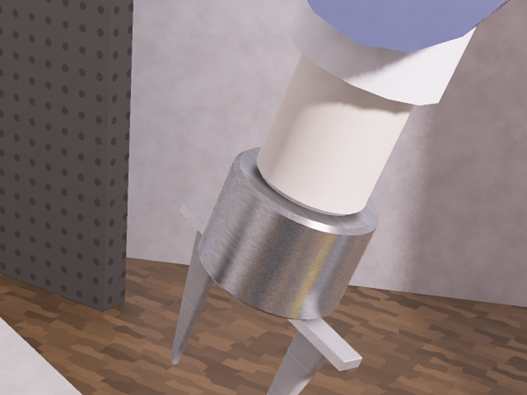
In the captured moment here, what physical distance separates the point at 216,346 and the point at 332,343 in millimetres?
2071

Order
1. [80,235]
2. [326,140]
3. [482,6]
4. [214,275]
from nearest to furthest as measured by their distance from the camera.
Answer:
[482,6] → [326,140] → [214,275] → [80,235]

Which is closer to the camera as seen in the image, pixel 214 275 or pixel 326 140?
pixel 326 140

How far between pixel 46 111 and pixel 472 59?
996 millimetres

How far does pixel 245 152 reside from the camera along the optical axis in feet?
1.752

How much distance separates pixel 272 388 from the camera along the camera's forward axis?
1.794ft

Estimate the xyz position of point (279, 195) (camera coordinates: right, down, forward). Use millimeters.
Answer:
(7, -1, 507)

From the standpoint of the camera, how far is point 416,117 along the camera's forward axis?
2747 millimetres

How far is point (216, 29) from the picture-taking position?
9.003 feet

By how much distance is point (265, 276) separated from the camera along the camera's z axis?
0.509m

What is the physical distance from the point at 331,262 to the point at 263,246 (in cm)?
3.1

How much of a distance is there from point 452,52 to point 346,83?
0.046 meters

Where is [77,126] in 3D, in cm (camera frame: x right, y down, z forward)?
(-41.8, -16.0, 256.7)

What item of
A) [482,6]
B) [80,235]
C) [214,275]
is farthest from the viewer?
[80,235]

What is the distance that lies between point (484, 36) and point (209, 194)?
0.785 m

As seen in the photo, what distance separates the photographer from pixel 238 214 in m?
0.510

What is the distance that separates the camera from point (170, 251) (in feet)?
9.730

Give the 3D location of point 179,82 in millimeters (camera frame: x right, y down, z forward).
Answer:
(-205, -282, 2804)

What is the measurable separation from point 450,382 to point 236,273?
80.87 inches

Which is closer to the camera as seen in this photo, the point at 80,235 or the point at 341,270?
the point at 341,270

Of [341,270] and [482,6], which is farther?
[341,270]

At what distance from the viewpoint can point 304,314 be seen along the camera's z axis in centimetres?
52.1

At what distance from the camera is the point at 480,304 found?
286.7cm
